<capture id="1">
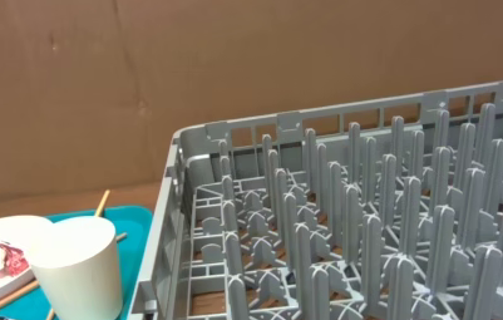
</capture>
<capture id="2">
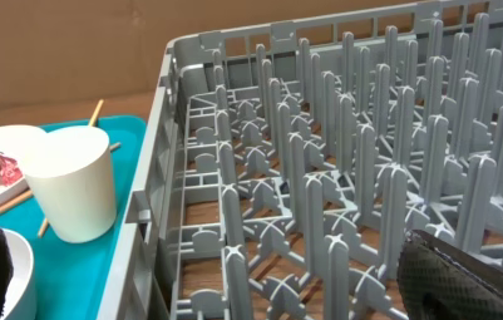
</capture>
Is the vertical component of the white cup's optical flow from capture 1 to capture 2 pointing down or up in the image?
up
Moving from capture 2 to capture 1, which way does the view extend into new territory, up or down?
up
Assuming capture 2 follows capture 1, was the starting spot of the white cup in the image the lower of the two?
yes
